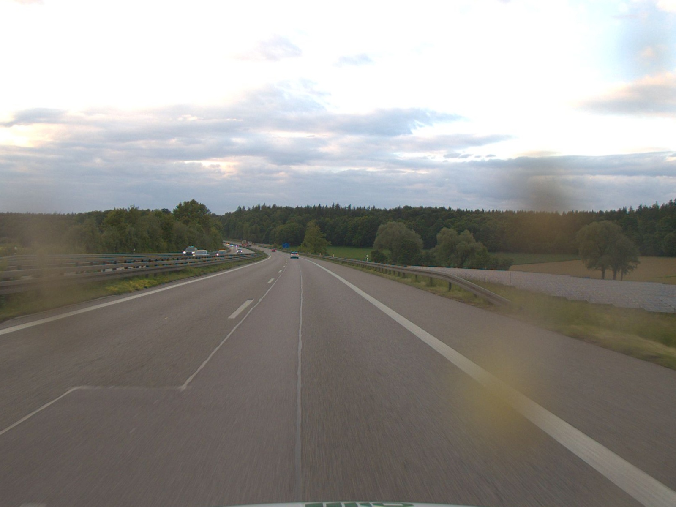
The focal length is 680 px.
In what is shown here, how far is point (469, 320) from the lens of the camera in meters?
15.7

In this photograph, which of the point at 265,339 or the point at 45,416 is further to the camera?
the point at 265,339

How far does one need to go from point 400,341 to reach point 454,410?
5263mm

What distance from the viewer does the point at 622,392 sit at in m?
7.66

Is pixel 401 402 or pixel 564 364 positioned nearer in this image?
pixel 401 402

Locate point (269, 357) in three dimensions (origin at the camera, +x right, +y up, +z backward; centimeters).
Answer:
(-98, -142, -976)

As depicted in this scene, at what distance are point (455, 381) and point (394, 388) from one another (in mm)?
881

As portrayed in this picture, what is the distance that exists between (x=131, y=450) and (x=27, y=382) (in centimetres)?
315

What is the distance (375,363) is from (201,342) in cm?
345

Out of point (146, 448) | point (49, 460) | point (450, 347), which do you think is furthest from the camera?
point (450, 347)

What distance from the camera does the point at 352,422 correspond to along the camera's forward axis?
6.11 m

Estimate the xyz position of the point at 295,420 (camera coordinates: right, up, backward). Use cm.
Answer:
(-39, -145, -620)

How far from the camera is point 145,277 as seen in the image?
102ft

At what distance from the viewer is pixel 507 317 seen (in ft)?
53.5

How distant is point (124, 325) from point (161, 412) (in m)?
7.79

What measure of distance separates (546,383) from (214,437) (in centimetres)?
430

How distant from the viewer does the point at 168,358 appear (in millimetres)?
9565

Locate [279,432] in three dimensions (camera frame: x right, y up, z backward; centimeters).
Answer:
(-50, -146, -581)

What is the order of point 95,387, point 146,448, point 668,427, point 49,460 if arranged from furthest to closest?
point 95,387 > point 668,427 > point 146,448 > point 49,460

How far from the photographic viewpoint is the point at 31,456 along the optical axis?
198 inches

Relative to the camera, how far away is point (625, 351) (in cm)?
1095

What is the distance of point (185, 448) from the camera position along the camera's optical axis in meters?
5.29

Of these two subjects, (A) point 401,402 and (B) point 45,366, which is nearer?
(A) point 401,402
